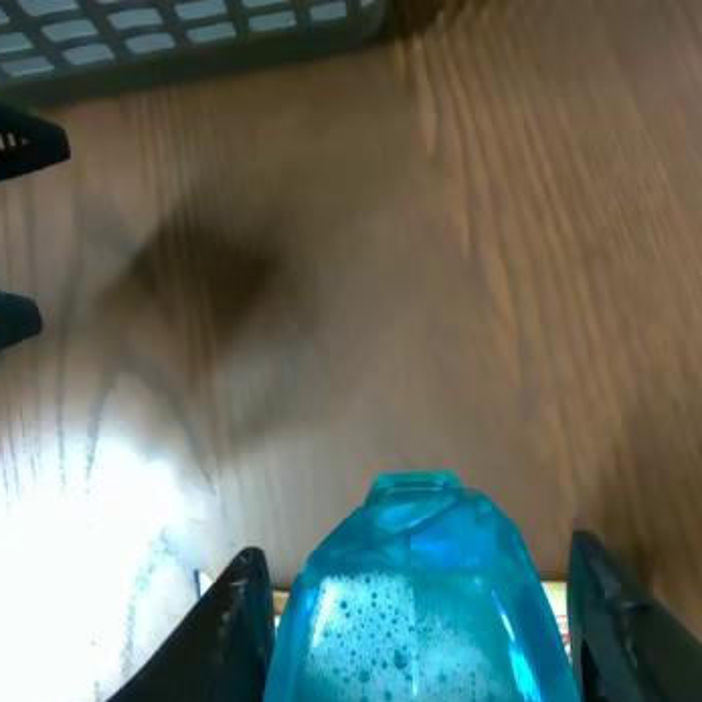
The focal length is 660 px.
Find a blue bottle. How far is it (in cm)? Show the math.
Pixel: (417, 640)
Edges: (290, 599), (545, 599)
Size in pixels = 545 - 290 = 255 px
Real size ≈ 3.1 cm
Distance = focal length * real size / size in pixels = 660 * 3.1 / 255 = 8.0 cm
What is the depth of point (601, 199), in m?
0.412
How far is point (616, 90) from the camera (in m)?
0.429
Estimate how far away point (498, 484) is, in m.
0.373
